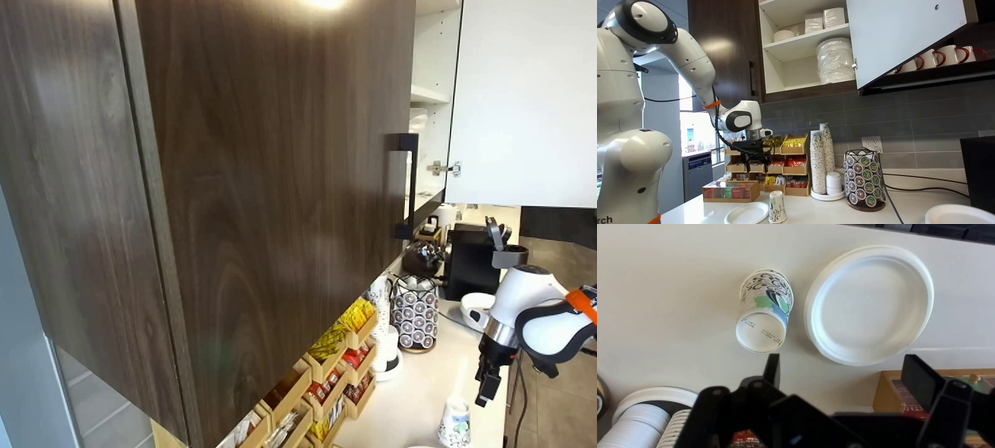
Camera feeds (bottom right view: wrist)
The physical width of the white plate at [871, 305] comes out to 22 cm.
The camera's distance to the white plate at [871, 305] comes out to 41 cm.
